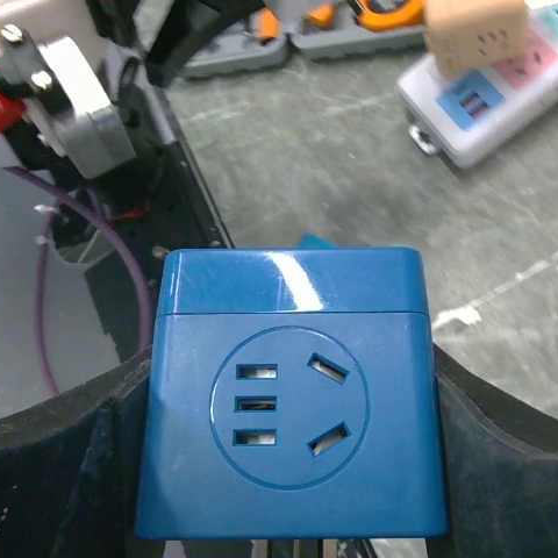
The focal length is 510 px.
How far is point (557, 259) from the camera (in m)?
0.331
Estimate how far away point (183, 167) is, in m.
0.446
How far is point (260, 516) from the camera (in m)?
0.091
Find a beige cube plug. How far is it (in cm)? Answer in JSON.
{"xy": [476, 28], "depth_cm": 29.8}
